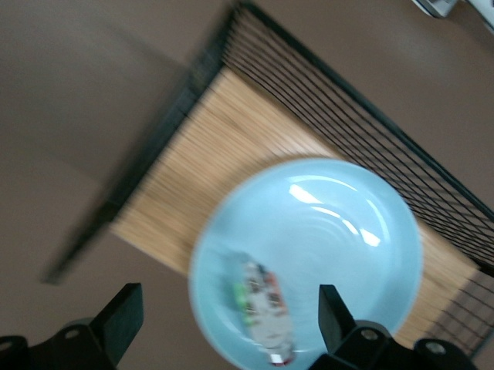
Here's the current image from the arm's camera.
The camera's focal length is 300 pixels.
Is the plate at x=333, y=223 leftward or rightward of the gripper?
right

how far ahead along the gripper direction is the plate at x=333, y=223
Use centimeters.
7.7

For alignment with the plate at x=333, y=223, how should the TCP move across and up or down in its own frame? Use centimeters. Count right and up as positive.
7.7, 2.7

